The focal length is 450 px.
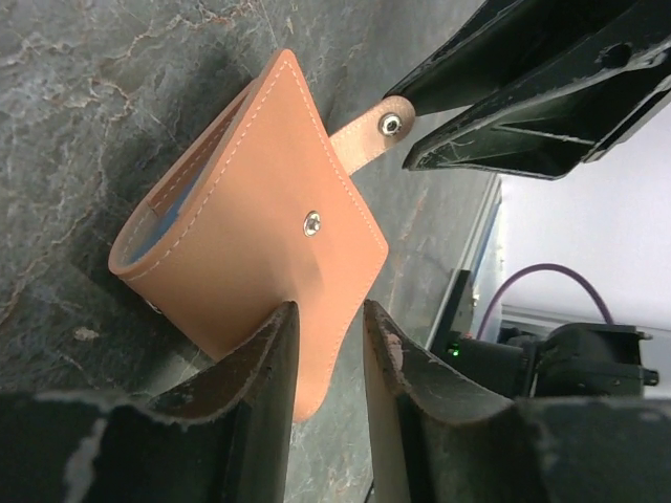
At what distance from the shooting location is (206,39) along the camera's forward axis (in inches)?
4.87

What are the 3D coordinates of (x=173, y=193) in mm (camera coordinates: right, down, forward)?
(-39, -14, 108)

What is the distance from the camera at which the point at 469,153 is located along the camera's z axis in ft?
0.64

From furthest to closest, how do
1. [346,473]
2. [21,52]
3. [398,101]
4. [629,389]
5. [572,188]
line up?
[572,188], [629,389], [346,473], [398,101], [21,52]

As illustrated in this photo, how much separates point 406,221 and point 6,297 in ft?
0.75

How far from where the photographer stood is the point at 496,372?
13.94 inches

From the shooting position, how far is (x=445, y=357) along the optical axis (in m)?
0.38

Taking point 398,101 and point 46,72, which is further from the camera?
point 398,101

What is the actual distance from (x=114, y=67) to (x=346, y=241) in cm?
9.5

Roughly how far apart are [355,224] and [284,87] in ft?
0.21

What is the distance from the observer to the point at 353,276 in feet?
0.59

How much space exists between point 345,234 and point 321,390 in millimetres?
60

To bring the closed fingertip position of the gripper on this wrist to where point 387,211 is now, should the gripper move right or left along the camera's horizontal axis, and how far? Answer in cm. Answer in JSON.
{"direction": "right", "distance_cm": 3.2}

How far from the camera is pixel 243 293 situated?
126 mm

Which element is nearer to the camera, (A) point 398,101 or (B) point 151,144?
(B) point 151,144

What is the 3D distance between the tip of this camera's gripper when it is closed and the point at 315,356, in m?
0.03

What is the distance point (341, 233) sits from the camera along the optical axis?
16.5cm

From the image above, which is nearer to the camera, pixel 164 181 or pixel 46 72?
pixel 46 72

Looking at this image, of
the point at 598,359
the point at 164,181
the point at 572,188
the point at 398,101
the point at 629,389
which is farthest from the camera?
the point at 572,188

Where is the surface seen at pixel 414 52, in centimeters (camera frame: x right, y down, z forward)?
(4.7, -11.7, 26.8)

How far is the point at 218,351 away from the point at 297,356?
0.081 feet

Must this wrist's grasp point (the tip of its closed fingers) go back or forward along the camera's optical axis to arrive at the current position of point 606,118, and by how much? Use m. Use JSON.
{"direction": "forward", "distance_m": 0.039}

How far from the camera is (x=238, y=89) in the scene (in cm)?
13.7

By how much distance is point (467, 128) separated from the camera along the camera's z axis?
0.18m

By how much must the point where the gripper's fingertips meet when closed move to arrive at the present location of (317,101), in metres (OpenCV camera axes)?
(-0.005, -0.078, 0.029)

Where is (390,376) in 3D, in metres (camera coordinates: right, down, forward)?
(0.010, 0.023, 0.083)
